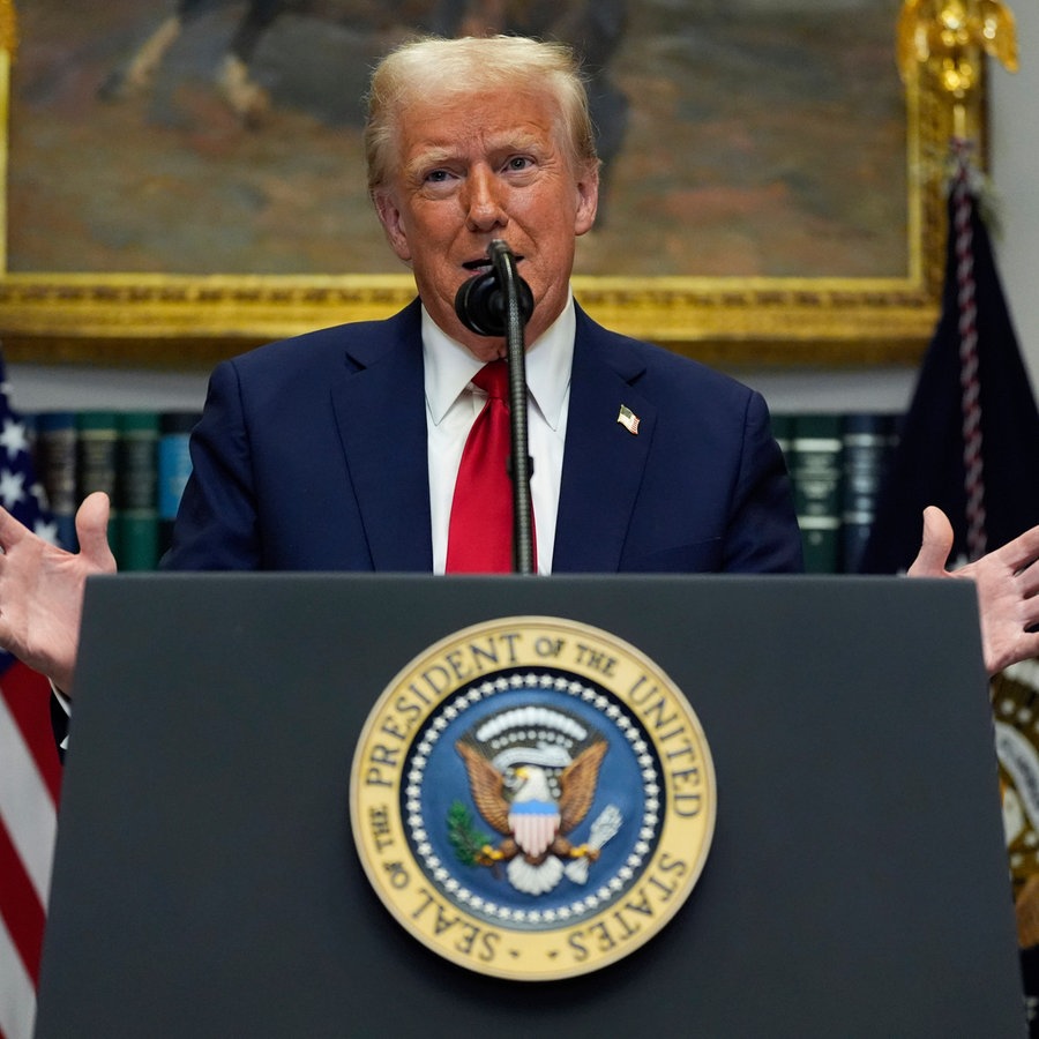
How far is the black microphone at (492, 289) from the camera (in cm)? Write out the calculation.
Edges: (513, 256), (464, 326)
Real span across the view ≈ 9.1 cm
Span in pixels = √((513 - 464)² + (326 - 256)²) = 85 px
Focal length ≈ 3550 px
Distance from the camera = focal length × real span / span in pixels = 3550 × 9.1 / 85 = 380.1 cm
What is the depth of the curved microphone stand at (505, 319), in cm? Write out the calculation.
Edges: (507, 244), (511, 569)
Real span across the view ≈ 32.9 cm
Span in pixels = √((511 - 507)² + (569 - 244)²) = 325 px
Distance from the camera = focal length × real span / span in pixels = 3550 × 32.9 / 325 = 359.4 cm
